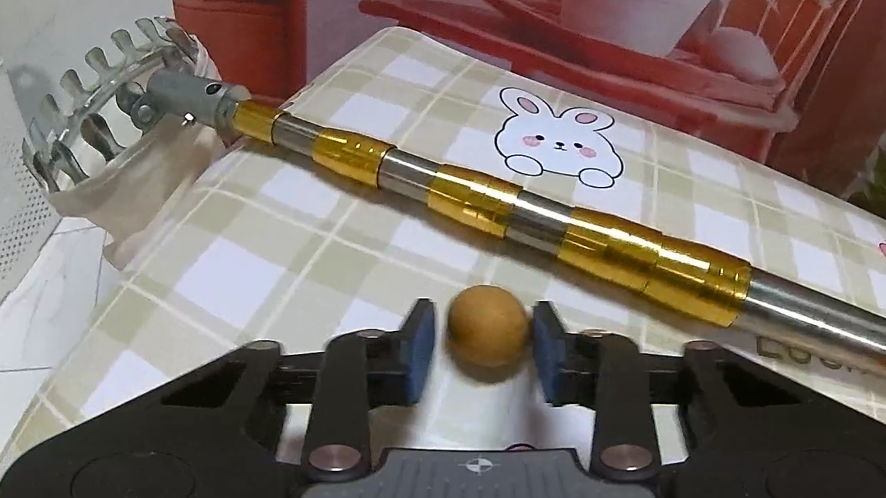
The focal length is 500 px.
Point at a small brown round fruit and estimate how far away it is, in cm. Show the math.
Pixel: (488, 324)
Endpoints: (488, 285), (488, 367)
Span in pixels = 367 − 285 = 82 px
Actual span ≈ 2.7 cm
Distance = focal length × actual span / span in pixels = 500 × 2.7 / 82 = 16.5 cm
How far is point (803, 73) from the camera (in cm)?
41.5
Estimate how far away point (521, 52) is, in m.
0.47
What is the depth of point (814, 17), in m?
0.38
